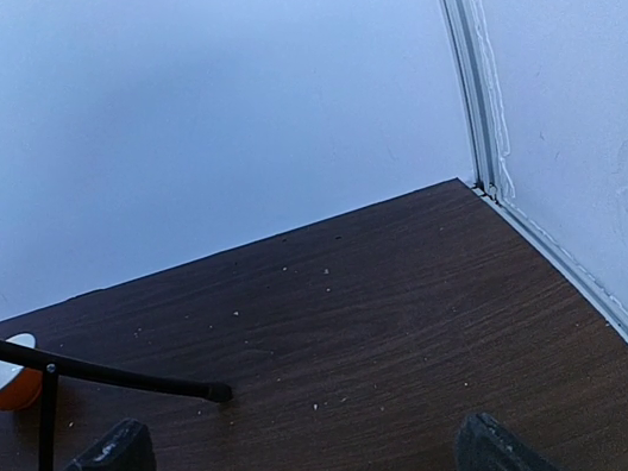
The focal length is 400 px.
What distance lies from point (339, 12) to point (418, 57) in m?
0.121

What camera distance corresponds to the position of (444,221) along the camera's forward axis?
0.476m

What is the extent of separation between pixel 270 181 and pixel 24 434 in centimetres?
45.7

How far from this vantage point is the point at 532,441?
0.213 metres

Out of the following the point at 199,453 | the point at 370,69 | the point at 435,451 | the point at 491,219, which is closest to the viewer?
the point at 435,451

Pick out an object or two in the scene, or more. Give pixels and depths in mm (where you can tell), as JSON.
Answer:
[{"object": "small white-and-orange bowl", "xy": [4, 383]}, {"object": "tripod leg", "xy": [68, 368], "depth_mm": 219}]

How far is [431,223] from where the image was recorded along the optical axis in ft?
1.580

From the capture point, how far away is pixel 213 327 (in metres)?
0.428

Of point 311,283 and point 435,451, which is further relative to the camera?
point 311,283

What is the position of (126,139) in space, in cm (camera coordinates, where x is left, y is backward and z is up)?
(26.0, -50.9, 13.3)

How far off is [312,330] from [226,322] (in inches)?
4.20

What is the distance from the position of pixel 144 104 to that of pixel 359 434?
1.542ft

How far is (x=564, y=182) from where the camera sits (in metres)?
0.383

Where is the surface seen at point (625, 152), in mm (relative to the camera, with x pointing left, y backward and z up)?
(-263, -267, 68)

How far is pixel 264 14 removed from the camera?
45.5 cm

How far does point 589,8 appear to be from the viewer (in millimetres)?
241

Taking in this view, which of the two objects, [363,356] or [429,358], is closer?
[429,358]

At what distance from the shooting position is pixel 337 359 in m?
0.339
